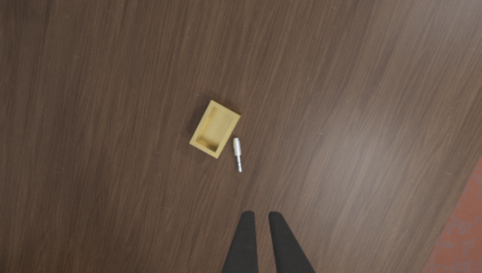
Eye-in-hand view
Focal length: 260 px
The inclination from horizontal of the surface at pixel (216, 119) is 0°.
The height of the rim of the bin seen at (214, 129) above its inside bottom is 26 millimeters.
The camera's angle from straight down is 11°.
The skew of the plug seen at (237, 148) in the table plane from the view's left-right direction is 83°.
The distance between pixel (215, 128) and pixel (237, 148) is 50 millimeters.
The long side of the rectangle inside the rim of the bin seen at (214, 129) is 64 millimeters.
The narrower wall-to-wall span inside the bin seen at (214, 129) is 36 millimeters.
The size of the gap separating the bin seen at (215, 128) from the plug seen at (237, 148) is 7 millimeters.
